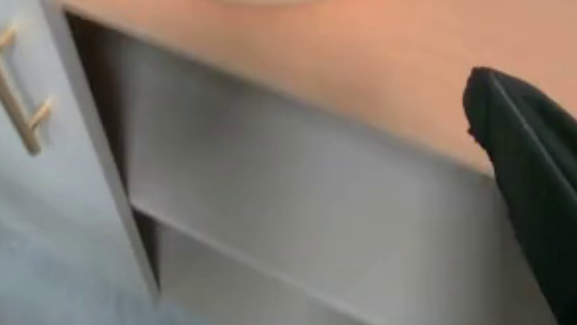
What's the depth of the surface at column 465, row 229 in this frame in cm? 63.5 centimeters
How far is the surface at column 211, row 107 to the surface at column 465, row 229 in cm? 27.4 centimeters
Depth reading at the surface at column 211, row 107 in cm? 68.6 centimeters
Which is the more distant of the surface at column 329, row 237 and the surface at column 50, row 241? the surface at column 50, row 241
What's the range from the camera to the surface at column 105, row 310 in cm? 96.6 centimeters
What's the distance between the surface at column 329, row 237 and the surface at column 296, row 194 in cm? 5.3 centimeters
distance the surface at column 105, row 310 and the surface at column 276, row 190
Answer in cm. 45.8 centimeters
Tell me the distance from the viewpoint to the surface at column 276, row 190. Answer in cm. 64.8 centimeters
